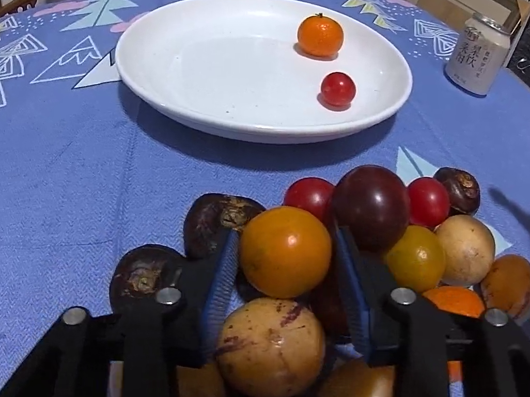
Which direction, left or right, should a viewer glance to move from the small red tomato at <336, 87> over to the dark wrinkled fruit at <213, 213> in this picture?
left
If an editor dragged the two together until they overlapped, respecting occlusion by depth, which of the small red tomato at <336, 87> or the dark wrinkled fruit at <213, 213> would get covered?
the small red tomato
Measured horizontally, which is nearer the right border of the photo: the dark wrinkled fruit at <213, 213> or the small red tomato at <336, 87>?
the small red tomato
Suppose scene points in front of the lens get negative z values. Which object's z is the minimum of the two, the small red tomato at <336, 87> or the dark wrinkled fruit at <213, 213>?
the small red tomato
